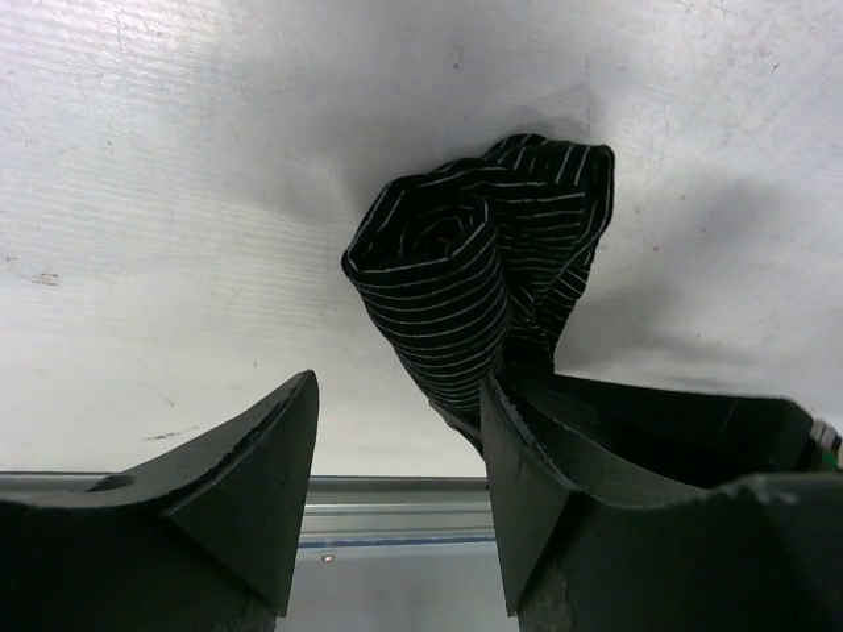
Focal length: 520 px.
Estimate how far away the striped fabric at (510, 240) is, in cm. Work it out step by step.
Physical size ≈ 9.1 cm
Edges: (391, 343), (612, 154)
Size in pixels = sqrt((612 - 391)^2 + (343 - 154)^2) = 291 px
Distance = focal length * physical size / size in pixels = 520 * 9.1 / 291 = 16.3 cm
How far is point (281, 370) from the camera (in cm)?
23.7
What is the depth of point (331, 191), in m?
0.17
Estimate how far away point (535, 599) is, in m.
0.08
